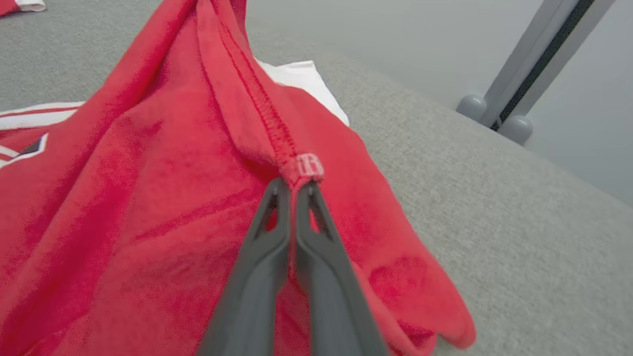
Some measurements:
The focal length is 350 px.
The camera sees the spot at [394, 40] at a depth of 0.553 m.
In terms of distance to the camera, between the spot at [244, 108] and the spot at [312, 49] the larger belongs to the spot at [312, 49].
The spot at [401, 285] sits 0.134 m from the camera.
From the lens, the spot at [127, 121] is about 0.137 m away.
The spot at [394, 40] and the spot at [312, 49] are 0.289 m apart.
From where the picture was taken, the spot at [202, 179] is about 0.118 m away.
